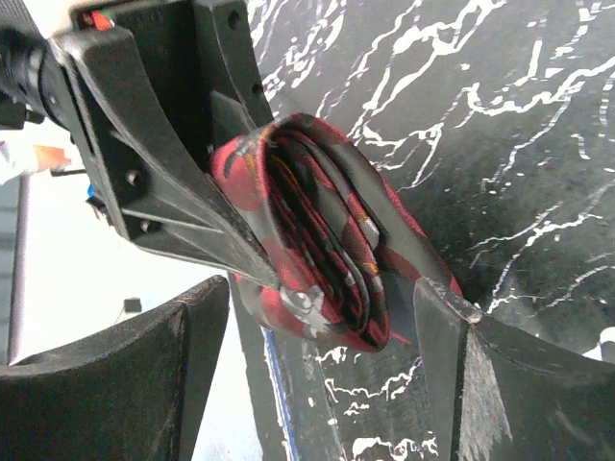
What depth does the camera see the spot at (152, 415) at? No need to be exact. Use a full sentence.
From where the picture was taken, the spot at (152, 415) is about 9 cm away.
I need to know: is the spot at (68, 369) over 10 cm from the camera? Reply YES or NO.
NO
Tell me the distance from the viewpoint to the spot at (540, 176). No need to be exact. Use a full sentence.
From the viewpoint of this photo, the spot at (540, 176) is 19 cm away.
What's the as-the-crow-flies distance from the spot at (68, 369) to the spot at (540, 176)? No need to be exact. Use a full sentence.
A string stretched from the spot at (68, 369) to the spot at (540, 176) would measure 20 cm.
